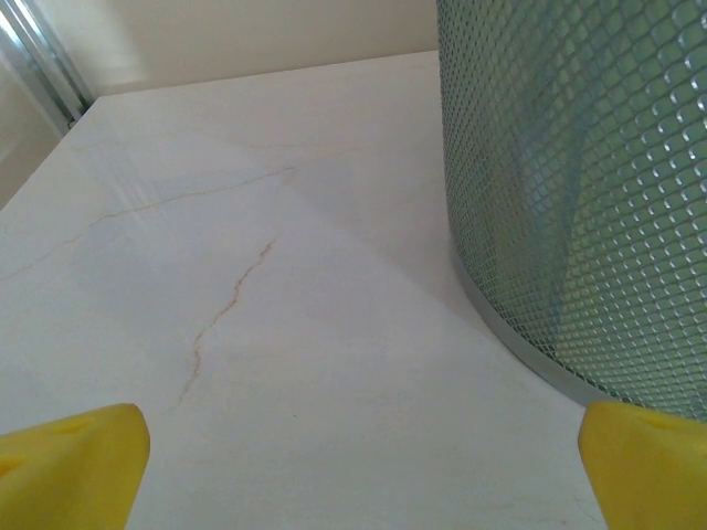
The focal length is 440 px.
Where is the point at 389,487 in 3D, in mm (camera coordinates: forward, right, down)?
(147, 12, 76)

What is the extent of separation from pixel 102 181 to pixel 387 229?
21.9cm

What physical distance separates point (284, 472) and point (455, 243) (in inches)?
4.66

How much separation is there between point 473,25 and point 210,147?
25.1 centimetres

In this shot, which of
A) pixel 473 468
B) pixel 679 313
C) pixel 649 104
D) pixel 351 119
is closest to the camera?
pixel 649 104

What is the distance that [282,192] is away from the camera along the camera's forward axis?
0.27 metres

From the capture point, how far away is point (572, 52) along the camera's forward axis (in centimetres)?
8.8

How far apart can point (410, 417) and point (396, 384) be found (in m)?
0.01

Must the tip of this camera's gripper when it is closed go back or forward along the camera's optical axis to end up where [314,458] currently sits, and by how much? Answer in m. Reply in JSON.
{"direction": "forward", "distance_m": 0.064}

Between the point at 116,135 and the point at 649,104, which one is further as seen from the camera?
the point at 116,135

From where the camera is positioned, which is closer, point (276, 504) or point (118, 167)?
point (276, 504)

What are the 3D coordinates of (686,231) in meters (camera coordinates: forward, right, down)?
(0.089, 0.069, -0.007)

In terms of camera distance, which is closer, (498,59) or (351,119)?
(498,59)

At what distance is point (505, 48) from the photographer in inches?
4.10

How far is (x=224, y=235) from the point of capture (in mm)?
249

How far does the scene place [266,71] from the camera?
1.387 feet

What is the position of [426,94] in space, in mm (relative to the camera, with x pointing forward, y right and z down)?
(325, 55, -128)

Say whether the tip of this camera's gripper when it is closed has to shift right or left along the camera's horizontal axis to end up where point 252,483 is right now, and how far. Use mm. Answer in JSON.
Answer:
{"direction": "left", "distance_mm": 38}

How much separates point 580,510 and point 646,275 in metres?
0.08

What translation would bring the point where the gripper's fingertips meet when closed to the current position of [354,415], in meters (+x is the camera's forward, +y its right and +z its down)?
(0.073, -0.002, 0.023)

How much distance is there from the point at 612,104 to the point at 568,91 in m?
0.01

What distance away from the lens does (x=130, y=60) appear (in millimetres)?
420

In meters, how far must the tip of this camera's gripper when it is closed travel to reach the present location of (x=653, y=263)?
0.08

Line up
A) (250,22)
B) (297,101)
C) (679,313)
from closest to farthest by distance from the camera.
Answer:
(679,313)
(297,101)
(250,22)

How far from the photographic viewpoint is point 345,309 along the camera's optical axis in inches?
7.89

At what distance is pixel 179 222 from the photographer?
26.4 centimetres

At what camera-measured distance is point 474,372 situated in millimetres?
171
